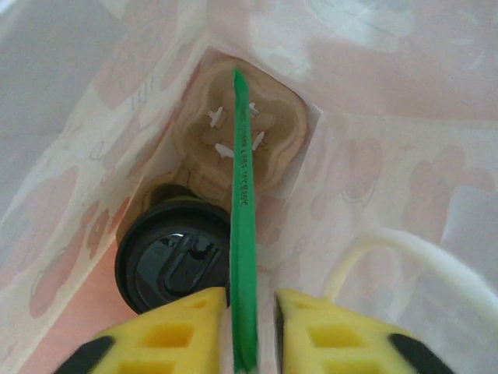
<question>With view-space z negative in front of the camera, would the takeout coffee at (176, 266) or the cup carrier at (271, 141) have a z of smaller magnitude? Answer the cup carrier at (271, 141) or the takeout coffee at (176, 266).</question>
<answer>the takeout coffee</answer>
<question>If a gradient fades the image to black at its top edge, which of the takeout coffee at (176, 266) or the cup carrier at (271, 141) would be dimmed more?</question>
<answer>the cup carrier</answer>
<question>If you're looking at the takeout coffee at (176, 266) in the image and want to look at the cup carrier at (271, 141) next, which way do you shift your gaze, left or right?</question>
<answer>right</answer>
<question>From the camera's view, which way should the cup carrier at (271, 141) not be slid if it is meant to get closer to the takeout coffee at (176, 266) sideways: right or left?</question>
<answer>right</answer>
